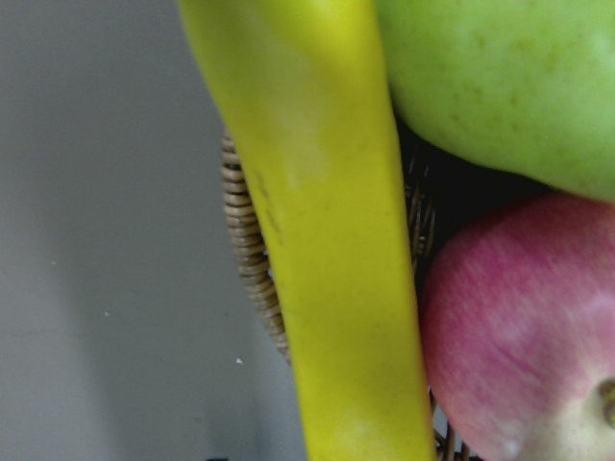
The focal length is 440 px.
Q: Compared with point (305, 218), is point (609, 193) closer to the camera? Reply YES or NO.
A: YES
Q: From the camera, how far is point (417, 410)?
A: 15.6 cm
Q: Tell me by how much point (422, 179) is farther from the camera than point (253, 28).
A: 6.1 cm
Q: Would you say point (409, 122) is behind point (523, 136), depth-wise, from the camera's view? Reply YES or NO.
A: YES
